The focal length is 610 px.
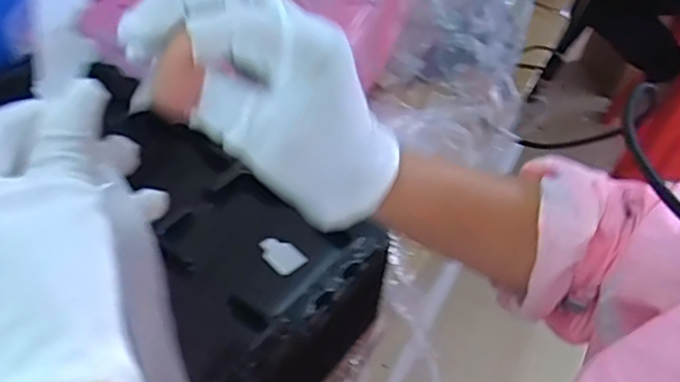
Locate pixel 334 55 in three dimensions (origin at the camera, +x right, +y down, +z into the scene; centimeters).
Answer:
(-0.2, -5.4, 24.1)

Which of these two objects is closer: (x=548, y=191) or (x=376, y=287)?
(x=548, y=191)

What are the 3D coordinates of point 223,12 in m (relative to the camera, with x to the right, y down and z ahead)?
(-0.046, -0.070, 0.237)

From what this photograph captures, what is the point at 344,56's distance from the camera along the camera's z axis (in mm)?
244

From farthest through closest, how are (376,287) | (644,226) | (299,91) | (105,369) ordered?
(376,287)
(644,226)
(299,91)
(105,369)

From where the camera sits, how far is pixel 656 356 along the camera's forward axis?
0.804 ft

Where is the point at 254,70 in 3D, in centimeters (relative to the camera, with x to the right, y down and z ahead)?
(-3.4, -4.8, 23.8)

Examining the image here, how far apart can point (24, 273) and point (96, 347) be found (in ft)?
0.098

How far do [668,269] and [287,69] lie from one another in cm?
19.4

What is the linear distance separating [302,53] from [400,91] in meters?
0.420

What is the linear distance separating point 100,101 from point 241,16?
0.210 ft

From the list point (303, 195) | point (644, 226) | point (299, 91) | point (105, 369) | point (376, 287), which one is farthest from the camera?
point (376, 287)

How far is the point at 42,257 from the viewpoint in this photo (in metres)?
0.180

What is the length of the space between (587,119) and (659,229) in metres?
1.662

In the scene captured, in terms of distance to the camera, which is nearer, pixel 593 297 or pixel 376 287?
pixel 593 297

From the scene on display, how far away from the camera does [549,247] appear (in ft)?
1.038

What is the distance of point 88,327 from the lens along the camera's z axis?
0.180 m

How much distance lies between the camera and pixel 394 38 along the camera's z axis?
0.632 metres

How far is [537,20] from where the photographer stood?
795 mm

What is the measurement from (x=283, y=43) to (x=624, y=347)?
0.624ft

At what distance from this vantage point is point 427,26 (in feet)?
2.124

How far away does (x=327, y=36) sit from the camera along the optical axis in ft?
0.793

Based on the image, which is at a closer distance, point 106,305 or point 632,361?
point 106,305
